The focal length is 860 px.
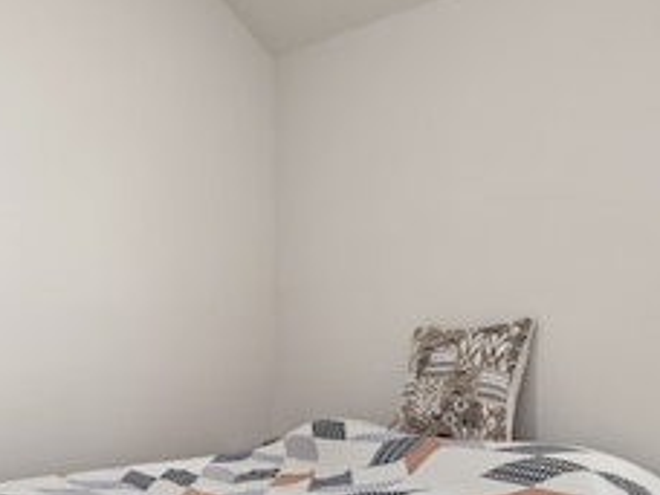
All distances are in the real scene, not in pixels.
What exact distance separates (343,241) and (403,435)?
1.13m

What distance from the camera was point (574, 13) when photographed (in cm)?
313

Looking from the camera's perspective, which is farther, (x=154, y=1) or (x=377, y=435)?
(x=154, y=1)

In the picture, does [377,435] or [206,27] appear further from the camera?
[206,27]

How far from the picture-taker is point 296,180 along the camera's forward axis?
4.11m

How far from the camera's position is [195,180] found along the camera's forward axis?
3878mm

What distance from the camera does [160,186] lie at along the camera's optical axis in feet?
12.3

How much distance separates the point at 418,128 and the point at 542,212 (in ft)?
2.29

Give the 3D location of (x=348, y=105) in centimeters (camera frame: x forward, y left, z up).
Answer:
(388, -7, 61)

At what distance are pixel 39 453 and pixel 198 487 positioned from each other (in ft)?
3.12

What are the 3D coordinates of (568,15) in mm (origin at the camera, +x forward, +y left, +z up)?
(3150, -809, 785)

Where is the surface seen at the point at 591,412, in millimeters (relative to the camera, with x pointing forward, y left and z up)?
(2946, -873, -569)

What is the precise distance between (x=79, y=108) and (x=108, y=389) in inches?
45.6

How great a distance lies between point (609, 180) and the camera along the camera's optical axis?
298 centimetres

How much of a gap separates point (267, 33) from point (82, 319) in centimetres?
165

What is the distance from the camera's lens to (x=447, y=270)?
135 inches

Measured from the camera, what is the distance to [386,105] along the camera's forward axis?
12.2 feet

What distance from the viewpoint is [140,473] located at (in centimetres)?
274

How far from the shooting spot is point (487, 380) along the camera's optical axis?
3020 mm

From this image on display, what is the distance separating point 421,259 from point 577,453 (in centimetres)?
113

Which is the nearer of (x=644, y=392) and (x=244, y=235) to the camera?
(x=644, y=392)
